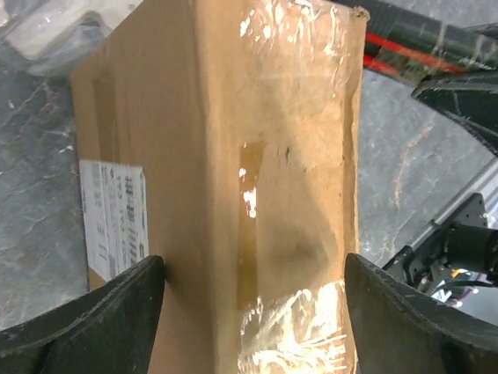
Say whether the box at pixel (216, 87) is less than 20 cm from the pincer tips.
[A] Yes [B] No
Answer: A
